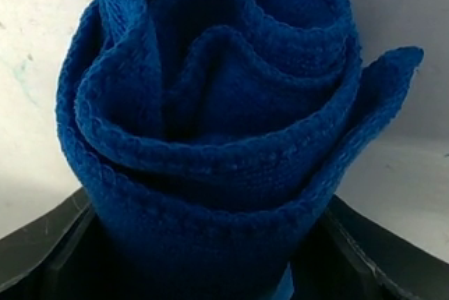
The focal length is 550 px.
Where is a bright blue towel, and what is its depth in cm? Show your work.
Pixel: (215, 133)
Edges: (60, 70), (319, 217)
Size in the image = √((319 - 60)² + (217 - 70)²) = 298 px
Physical size ≈ 5.5 cm
Depth = focal length · physical size / size in the image = 550 · 5.5 / 298 = 10.2 cm
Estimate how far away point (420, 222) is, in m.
0.173
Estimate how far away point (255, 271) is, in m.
0.104
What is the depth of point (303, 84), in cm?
9.7
